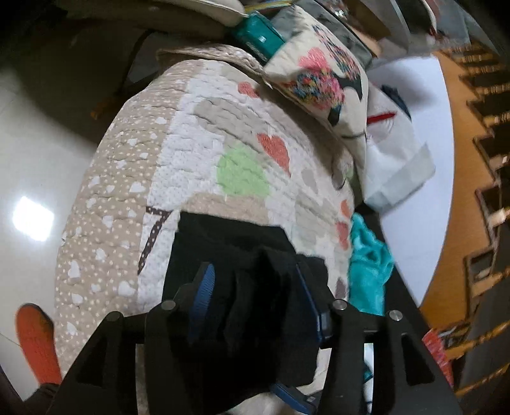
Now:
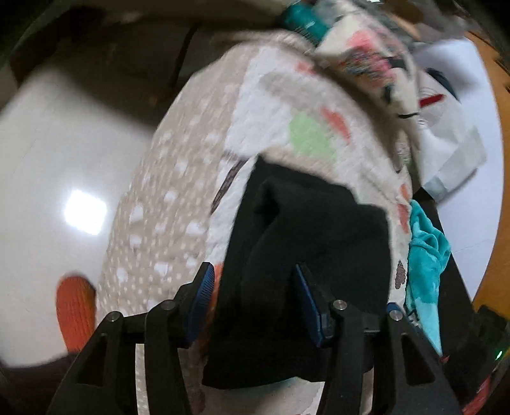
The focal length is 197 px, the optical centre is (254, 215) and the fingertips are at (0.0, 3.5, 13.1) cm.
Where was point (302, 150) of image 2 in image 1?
[231, 189]
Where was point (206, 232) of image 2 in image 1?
[136, 293]
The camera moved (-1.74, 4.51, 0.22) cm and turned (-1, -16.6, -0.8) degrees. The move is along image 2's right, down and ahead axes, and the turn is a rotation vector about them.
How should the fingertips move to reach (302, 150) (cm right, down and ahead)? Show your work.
Same point in image 1: (231, 189)
Lens distortion: too large to triangulate
Estimated depth ≈ 22.2 cm
Right of the camera ≈ 5.7 cm
Down from the camera ≈ -7.8 cm
From the fingertips = (right, down, depth) - fingertips = (5.7, -7.8, 22.2) - (0.0, 3.5, 13.1) = (5.7, -11.3, 9.1) cm
Would closing now pinch that exact spot? no
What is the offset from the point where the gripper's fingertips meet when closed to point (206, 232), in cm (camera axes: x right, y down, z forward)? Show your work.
Same point in image 1: (136, 293)
Lens distortion: too large to triangulate
Estimated depth ≈ 15.1 cm
Right of the camera = (x - centre x) * depth / focal length = (206 - 254) * 15.1 / 197 = -3.7 cm
Down from the camera = (y - centre y) * depth / focal length = (232 - 215) * 15.1 / 197 = 1.3 cm
From the fingertips = (right, down, depth) - fingertips = (-3.7, 1.3, 15.1) - (0.0, 3.5, 13.1) = (-3.7, -2.2, 2.0) cm
Would closing now pinch that exact spot? no
